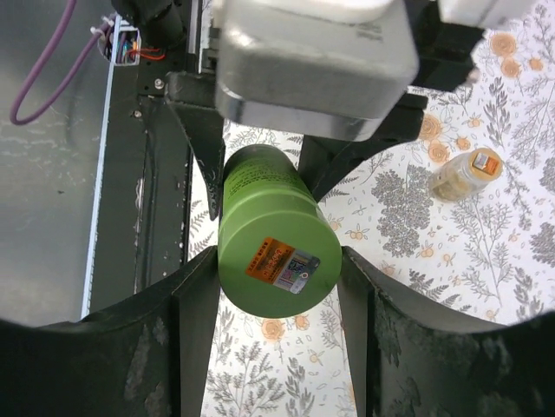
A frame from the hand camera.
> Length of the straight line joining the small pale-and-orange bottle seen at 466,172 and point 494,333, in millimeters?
About 395 mm.
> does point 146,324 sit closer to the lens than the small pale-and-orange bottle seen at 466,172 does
Yes.
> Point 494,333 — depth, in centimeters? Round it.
Point 494,333 sits about 4 cm away.
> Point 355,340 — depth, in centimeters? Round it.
11 cm, roughly.
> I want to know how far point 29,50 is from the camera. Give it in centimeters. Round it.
It's 52 cm away.
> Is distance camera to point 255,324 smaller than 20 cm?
No.
